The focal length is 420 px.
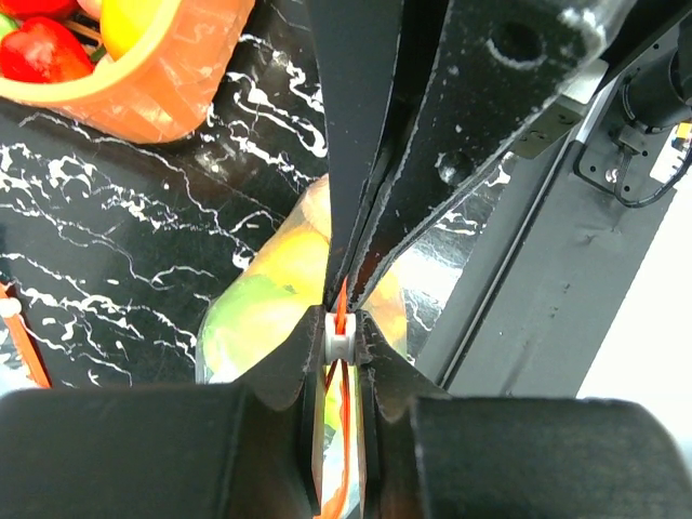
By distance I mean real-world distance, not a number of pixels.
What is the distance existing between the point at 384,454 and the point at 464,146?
59 millimetres

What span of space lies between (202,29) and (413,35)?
265mm

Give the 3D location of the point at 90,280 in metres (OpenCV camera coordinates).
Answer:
(-0.241, 0.016, 0.392)

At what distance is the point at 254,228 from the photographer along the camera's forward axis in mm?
402

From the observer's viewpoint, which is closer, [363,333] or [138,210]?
[363,333]

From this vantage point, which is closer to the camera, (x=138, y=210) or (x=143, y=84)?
(x=143, y=84)

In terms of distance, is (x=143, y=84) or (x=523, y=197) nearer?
(x=143, y=84)

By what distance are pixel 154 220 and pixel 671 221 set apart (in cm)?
51.5

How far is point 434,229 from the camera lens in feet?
1.353

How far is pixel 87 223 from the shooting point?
392mm

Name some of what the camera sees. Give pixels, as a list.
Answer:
- red-orange zipper (344,381)

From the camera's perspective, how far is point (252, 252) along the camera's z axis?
0.401 m

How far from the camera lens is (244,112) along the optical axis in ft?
1.318

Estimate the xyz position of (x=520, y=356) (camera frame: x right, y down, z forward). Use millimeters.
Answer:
(171, 92, 415)

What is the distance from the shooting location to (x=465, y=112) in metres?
0.076

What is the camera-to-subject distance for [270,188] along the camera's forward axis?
40.3 centimetres

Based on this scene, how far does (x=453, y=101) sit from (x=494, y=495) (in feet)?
0.210

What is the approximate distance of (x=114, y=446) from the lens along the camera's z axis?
32mm
